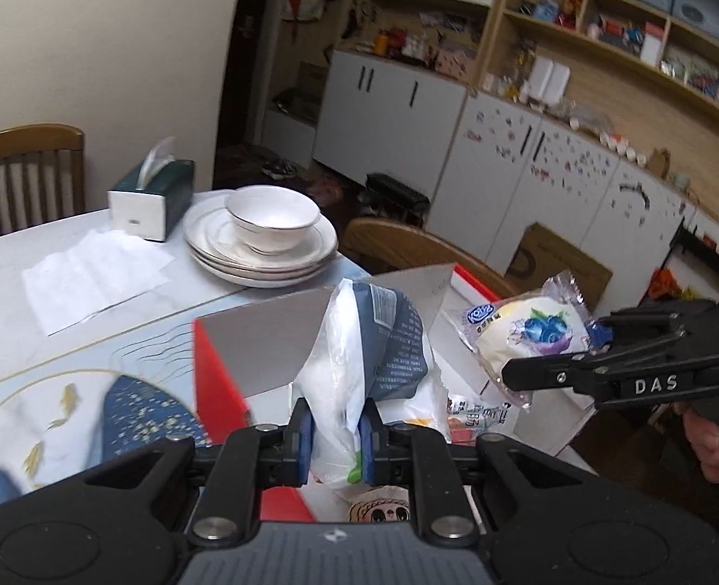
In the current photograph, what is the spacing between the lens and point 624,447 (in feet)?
4.874

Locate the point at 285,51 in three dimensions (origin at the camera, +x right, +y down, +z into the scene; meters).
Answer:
(-0.529, -1.833, 2.662)

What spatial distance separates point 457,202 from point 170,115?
1.461 metres

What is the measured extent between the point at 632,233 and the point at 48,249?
1.936 m

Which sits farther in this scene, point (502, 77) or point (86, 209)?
point (502, 77)

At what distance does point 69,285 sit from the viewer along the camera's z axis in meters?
0.397

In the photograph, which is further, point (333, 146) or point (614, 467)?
point (333, 146)

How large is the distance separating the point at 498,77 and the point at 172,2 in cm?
158.9

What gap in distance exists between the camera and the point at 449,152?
2.009 metres

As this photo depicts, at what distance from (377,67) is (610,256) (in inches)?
64.35

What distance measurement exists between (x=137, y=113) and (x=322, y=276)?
0.968 metres

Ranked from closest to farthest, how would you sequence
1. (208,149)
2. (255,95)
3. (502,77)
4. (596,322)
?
(596,322)
(208,149)
(502,77)
(255,95)

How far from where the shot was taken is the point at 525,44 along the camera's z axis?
1782 millimetres

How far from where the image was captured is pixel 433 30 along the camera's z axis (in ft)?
7.021

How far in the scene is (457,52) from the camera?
6.414 feet

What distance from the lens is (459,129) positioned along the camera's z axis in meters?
1.933

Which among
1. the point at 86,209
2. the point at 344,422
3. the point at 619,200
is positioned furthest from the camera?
the point at 619,200

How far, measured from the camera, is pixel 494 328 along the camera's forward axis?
0.752 feet

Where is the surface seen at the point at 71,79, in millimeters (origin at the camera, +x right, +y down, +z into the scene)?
(-793, -617, 812)

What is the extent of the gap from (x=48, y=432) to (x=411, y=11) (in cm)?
281.6

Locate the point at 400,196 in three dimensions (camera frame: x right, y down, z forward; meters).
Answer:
(0.224, -0.523, 2.168)

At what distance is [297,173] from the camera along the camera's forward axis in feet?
9.252

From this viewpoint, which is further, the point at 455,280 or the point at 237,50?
the point at 237,50
